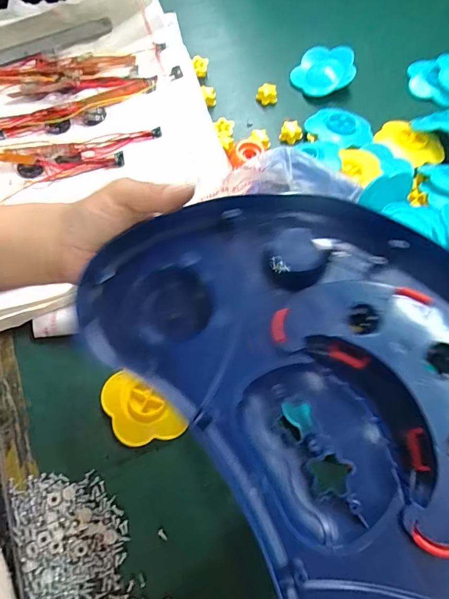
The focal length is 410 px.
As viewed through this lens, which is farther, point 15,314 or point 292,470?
point 15,314

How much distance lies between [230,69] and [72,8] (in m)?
0.201

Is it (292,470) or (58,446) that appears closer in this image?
(292,470)

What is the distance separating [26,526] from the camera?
1.054 ft

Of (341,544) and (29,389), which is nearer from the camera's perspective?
(341,544)

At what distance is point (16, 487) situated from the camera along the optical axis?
1.100 feet

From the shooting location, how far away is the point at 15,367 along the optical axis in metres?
0.380

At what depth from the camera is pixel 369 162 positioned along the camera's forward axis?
1.454 ft

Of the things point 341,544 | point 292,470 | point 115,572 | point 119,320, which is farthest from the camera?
point 115,572

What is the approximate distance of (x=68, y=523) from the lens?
12.69 inches

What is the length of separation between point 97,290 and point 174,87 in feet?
1.034

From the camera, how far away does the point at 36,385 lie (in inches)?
14.62

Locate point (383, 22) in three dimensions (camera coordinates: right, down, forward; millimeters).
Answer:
(233, -406, 606)

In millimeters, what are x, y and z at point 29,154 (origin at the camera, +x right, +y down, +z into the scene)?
(-209, -155, 443)

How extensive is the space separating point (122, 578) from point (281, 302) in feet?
0.796

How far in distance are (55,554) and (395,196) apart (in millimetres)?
411

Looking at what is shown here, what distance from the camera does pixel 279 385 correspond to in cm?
25.2

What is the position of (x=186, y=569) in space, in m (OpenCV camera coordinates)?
(-0.029, 0.207, 0.316)

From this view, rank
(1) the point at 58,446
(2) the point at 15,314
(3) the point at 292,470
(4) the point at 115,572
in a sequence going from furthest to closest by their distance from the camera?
(2) the point at 15,314
(1) the point at 58,446
(4) the point at 115,572
(3) the point at 292,470

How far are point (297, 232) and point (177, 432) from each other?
200 millimetres

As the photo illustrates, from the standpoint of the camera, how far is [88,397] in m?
0.366

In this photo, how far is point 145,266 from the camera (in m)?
0.277

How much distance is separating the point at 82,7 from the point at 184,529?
57.4cm
